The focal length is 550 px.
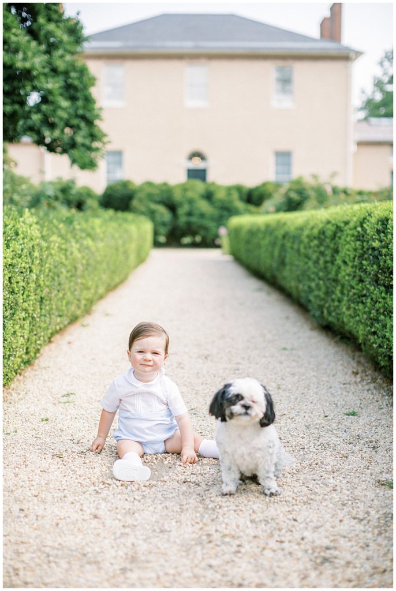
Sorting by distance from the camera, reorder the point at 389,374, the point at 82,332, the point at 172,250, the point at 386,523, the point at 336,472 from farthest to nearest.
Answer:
the point at 172,250
the point at 82,332
the point at 389,374
the point at 336,472
the point at 386,523

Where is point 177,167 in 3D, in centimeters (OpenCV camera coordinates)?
(-91, -566, 2425)

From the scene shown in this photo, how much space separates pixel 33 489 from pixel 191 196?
1926 cm

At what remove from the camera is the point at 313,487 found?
9.73ft

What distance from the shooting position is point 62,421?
4.01 m

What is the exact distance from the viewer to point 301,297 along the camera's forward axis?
7.89 m

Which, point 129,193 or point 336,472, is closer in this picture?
point 336,472

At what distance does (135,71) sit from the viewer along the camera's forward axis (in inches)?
942

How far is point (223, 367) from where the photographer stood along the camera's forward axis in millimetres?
5418

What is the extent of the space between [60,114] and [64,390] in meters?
5.05

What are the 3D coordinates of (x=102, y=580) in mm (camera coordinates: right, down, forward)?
(-378, 1129, 2168)

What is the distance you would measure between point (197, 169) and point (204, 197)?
2870 mm

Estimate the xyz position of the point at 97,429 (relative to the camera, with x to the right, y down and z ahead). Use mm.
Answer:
(-712, 949, 3877)

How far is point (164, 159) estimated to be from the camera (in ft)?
79.3

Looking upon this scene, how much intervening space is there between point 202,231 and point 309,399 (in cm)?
1752

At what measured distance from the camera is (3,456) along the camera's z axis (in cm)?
338

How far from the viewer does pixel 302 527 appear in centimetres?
256

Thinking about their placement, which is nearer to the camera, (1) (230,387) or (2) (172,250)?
(1) (230,387)

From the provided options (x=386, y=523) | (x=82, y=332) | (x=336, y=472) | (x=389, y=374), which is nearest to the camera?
(x=386, y=523)

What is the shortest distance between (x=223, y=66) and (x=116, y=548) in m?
24.5

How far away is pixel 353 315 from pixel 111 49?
21844mm

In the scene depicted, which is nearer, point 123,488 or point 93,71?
point 123,488

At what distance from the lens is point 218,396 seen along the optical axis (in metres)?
2.71
